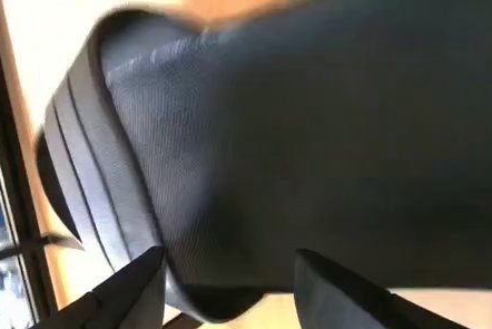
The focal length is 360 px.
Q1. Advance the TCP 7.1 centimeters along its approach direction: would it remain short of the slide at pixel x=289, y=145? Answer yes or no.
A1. No

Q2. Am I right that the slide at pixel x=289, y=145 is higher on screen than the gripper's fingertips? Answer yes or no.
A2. Yes.

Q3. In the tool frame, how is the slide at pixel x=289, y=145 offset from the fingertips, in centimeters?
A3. Go 2.0 centimeters right, 3.1 centimeters up and 3.0 centimeters forward.

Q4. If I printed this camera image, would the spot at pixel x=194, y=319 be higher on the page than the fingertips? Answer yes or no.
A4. No.

